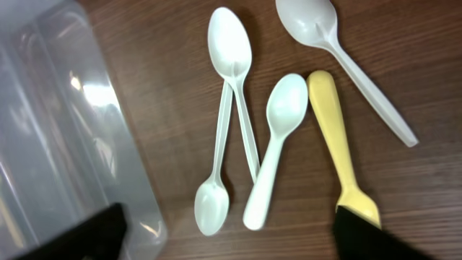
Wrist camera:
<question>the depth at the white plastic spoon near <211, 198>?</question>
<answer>25.0 centimeters</answer>
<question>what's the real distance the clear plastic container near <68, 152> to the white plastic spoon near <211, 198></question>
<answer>19.9 centimeters</answer>
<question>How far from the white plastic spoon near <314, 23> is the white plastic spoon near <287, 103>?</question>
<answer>6.8 centimeters</answer>
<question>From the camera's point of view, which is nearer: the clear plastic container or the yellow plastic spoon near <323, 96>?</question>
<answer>the yellow plastic spoon</answer>
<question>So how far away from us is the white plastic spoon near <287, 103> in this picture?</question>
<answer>20.6 centimeters</answer>
